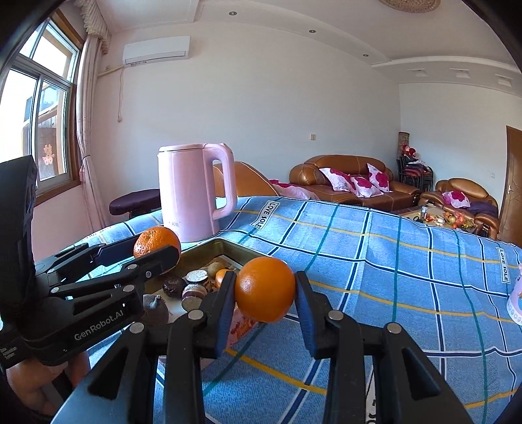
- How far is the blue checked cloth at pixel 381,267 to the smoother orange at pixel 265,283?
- Approximately 286 mm.
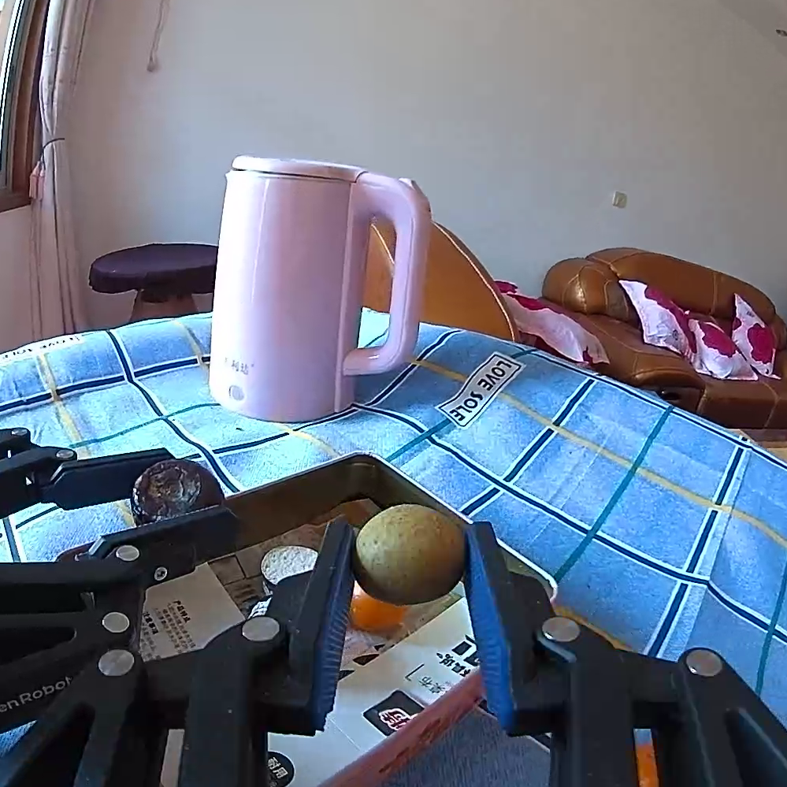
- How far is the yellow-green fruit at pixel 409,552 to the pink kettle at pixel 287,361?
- Approximately 307 mm.
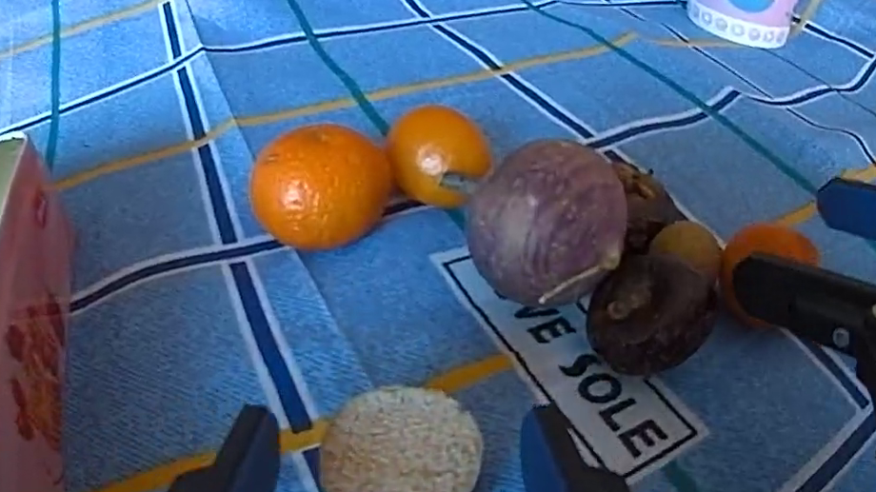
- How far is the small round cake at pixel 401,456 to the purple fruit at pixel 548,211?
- Approximately 74 mm.
